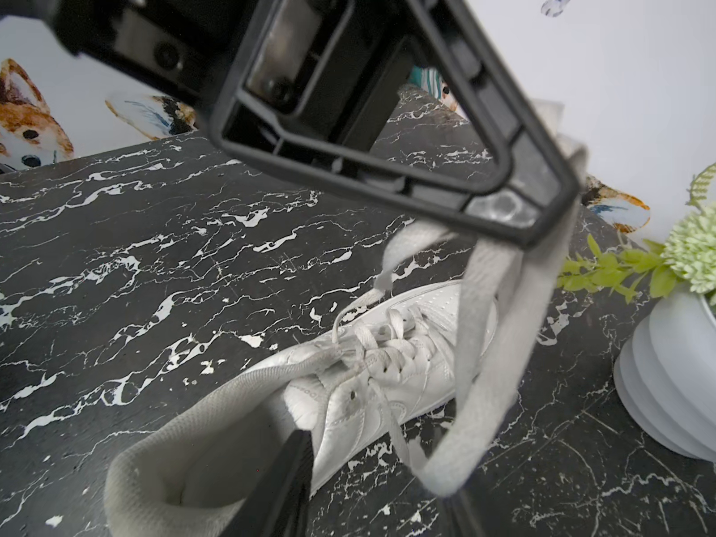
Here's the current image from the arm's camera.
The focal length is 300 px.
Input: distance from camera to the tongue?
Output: 6.9 inches
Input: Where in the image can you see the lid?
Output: This photo doesn't show any lid.
